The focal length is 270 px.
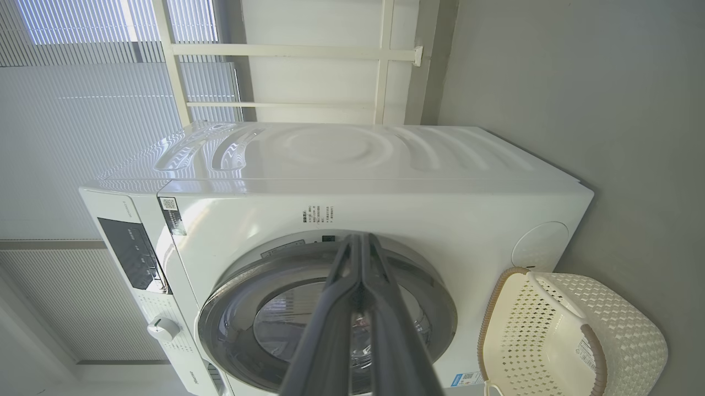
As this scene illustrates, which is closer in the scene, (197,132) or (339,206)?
(339,206)

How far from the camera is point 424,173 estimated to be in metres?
0.428

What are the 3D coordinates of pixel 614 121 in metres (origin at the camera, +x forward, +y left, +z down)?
(0.386, -0.394, -0.113)

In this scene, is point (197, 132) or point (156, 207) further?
point (197, 132)

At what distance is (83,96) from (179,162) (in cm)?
89.7

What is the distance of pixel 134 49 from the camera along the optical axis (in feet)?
2.861

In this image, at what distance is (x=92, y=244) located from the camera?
123.7 cm

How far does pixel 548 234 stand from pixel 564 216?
38mm

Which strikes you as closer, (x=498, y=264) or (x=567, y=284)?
(x=567, y=284)

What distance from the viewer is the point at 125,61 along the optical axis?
88.5 cm

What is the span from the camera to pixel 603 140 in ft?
1.325

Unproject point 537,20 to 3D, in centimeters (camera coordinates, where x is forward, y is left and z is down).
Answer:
(52.5, -37.8, -35.6)

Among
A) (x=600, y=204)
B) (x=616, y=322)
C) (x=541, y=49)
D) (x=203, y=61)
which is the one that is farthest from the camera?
(x=203, y=61)

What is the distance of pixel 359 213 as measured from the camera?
1.267 feet

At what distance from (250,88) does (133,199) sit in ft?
2.423

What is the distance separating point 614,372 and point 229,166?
0.561m

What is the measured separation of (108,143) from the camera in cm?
101.6

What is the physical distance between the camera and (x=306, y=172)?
0.418m

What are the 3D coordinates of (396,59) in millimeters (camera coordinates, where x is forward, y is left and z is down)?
(943, -161, -484)

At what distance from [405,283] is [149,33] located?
1.093m

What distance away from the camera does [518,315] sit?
507mm

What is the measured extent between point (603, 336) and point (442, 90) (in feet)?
2.669

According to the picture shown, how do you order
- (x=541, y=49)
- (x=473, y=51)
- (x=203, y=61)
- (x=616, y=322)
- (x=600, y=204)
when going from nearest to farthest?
(x=616, y=322)
(x=600, y=204)
(x=541, y=49)
(x=473, y=51)
(x=203, y=61)
